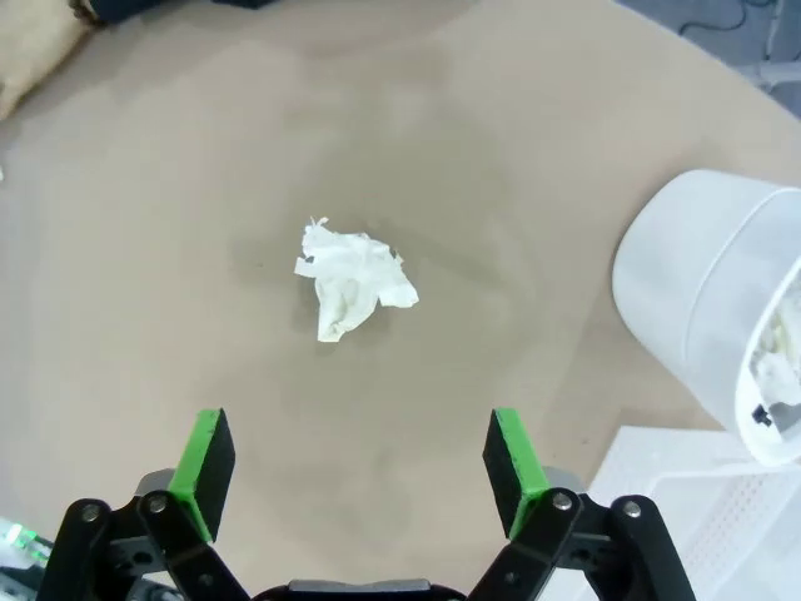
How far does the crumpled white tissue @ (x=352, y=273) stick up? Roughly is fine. around 32 mm
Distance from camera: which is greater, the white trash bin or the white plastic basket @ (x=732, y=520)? the white plastic basket
